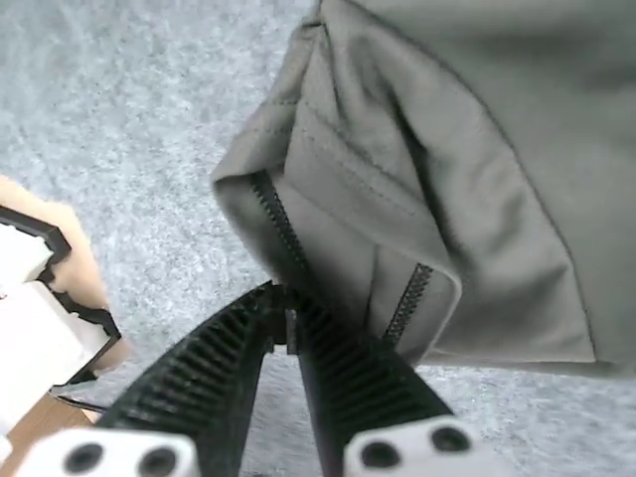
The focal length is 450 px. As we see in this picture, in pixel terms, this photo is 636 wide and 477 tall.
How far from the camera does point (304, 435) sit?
0.768ft

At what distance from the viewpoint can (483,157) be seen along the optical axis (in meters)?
0.119

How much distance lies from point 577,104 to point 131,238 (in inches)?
6.29

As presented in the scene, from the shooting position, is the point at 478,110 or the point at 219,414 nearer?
the point at 219,414

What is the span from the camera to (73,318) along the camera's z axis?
0.213 metres

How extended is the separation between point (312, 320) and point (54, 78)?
4.79 inches

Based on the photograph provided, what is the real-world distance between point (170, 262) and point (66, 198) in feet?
0.162

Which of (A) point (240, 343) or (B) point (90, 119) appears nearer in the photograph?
(A) point (240, 343)

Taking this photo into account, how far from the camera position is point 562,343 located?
13.6 cm

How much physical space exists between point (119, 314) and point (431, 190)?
0.481ft

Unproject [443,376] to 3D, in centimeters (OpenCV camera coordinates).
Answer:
(5.3, 5.8, 18.3)

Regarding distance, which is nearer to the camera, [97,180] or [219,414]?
[219,414]

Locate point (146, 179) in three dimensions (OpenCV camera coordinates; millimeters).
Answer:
(-61, -20, 167)

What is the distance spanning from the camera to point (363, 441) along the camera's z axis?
7.5 centimetres

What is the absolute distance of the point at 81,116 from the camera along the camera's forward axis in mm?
160

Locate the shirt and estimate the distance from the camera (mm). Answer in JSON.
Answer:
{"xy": [446, 150], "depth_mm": 119}

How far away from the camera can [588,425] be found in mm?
176

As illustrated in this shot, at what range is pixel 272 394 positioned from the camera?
0.728 feet
